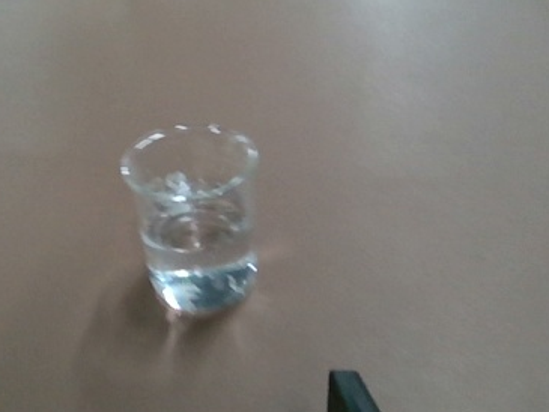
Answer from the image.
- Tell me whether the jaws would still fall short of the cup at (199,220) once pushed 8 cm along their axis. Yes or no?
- No
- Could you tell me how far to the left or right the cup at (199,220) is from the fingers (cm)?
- 1.1 cm right
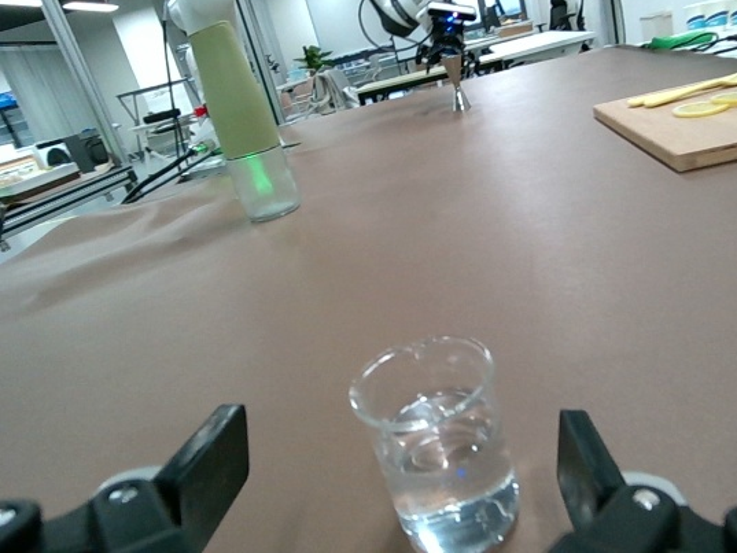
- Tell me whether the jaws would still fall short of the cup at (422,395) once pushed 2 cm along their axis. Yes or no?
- Yes
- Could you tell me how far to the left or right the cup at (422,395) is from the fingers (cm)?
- 0.3 cm right
